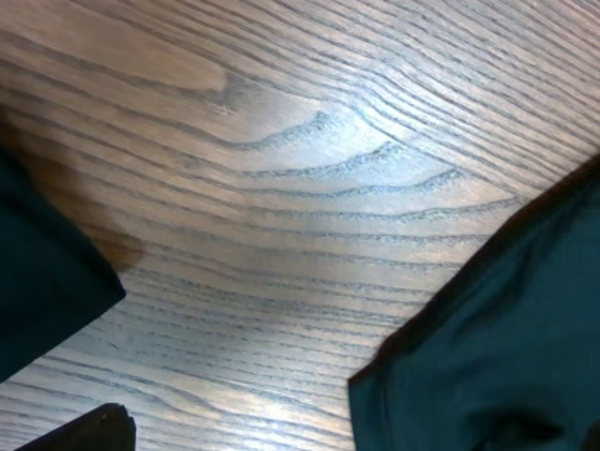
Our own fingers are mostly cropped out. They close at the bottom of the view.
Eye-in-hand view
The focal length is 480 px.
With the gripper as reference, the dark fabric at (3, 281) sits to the left.
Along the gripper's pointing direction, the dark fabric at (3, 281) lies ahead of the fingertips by 0.065 metres.
